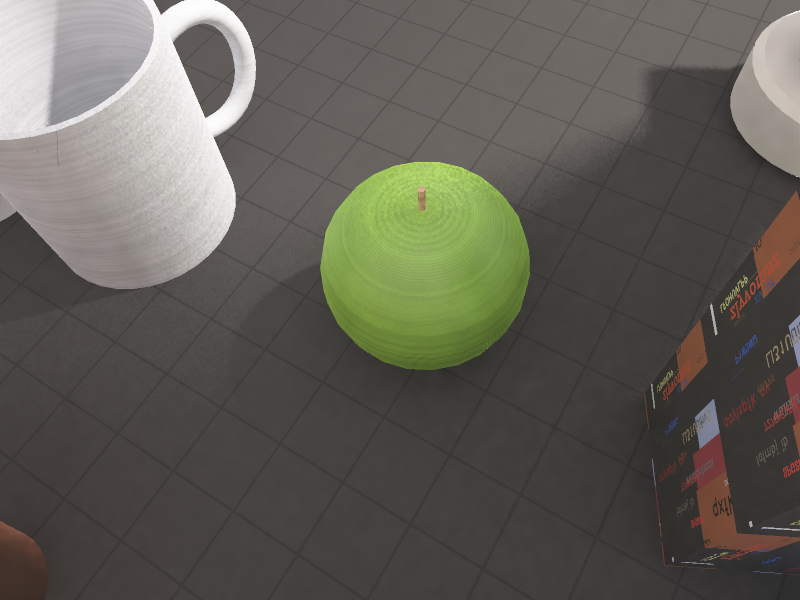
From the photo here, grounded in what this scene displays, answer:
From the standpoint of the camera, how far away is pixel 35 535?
25.0 centimetres

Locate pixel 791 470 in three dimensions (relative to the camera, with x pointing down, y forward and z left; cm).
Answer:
(3.9, 14.9, -9.0)

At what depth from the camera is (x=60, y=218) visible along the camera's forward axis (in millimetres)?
256

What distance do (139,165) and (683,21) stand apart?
1.015 ft

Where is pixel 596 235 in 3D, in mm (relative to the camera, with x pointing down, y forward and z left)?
(-30, 304, -92)

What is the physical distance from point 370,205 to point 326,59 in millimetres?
180

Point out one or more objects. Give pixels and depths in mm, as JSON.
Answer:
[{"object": "mug", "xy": [127, 154], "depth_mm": 240}]

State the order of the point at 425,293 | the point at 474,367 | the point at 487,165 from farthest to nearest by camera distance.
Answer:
the point at 487,165, the point at 474,367, the point at 425,293

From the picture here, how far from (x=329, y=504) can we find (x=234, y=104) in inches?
7.62

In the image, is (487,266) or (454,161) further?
(454,161)

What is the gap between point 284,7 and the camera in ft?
1.304

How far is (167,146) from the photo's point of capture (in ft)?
0.833

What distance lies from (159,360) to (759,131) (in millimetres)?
299

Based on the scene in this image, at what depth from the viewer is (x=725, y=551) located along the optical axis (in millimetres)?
200

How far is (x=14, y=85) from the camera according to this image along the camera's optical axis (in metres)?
0.281

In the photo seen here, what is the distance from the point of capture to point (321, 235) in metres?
0.312

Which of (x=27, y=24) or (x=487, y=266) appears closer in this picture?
(x=487, y=266)

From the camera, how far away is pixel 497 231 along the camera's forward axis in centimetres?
22.6
